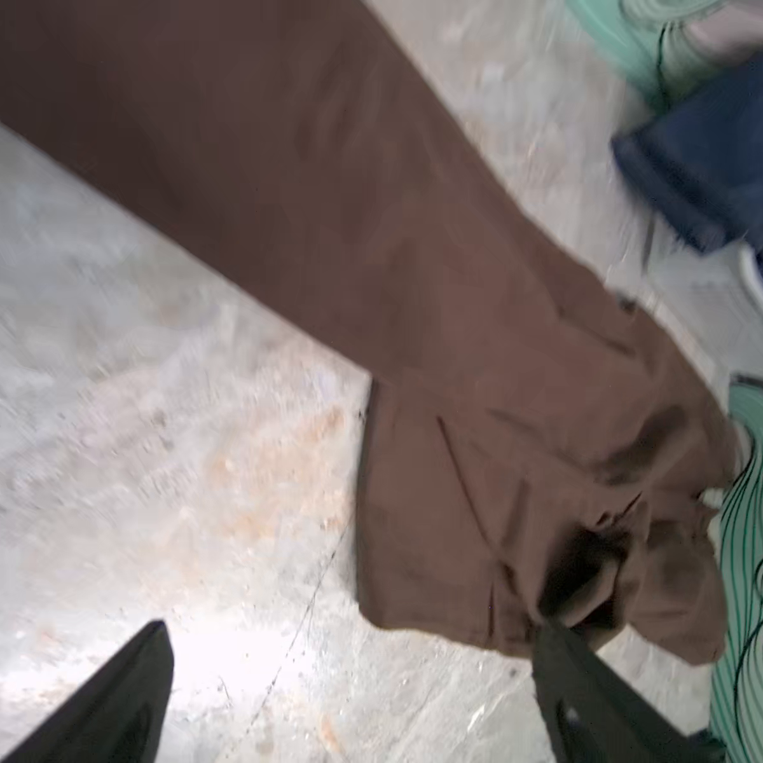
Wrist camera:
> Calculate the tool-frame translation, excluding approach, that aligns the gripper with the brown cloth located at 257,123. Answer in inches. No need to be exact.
left by 2 in, then up by 4 in
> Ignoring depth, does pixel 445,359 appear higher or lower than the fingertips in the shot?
higher
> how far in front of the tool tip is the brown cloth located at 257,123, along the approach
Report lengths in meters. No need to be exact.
about 0.23 m
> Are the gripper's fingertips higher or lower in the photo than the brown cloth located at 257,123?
lower
